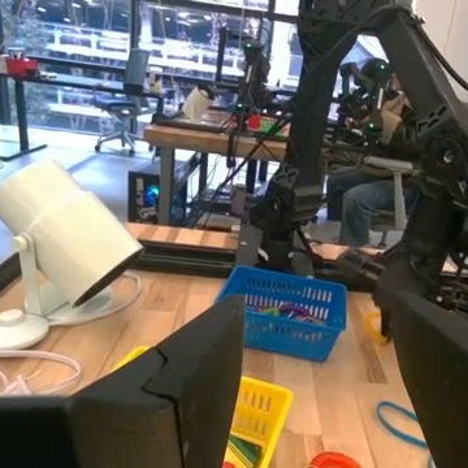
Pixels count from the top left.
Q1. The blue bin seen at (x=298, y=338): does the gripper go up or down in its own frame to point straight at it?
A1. down

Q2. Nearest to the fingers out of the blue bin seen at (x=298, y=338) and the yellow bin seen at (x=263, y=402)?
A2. yellow bin

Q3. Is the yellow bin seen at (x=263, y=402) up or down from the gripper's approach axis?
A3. down

